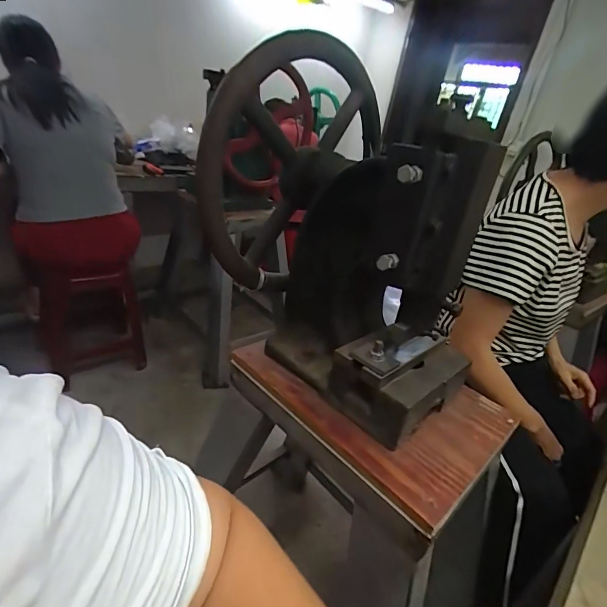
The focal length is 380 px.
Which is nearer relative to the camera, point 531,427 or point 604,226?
point 531,427

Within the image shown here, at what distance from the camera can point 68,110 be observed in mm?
1137

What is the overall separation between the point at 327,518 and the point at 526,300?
826 mm

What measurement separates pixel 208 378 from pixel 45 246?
2.438 ft

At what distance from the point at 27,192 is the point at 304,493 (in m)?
1.357

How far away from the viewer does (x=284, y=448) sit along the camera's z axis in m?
1.125

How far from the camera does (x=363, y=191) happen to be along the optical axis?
524 mm

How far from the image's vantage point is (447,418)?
595mm

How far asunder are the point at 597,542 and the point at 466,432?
19.9 centimetres

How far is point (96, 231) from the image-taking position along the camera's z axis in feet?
4.282

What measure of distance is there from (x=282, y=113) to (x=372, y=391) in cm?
173.9

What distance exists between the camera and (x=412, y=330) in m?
0.547

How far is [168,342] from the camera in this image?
178.2 cm

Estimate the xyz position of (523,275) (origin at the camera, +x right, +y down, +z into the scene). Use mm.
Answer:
(429, -54, 734)

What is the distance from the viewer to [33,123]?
1.158 meters

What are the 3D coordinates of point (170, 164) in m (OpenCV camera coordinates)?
(-0.614, -0.645, 1.744)

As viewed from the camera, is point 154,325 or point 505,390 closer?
point 505,390

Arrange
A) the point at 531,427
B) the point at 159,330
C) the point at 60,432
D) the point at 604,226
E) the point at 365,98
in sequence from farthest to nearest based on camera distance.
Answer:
the point at 159,330
the point at 604,226
the point at 531,427
the point at 365,98
the point at 60,432

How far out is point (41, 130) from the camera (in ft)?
3.817

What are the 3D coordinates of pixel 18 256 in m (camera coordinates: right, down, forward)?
(-0.944, -0.156, 1.249)

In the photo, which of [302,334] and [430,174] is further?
[302,334]

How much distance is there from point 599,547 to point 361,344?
336 mm

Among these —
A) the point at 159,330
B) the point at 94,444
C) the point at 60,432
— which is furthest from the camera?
the point at 159,330
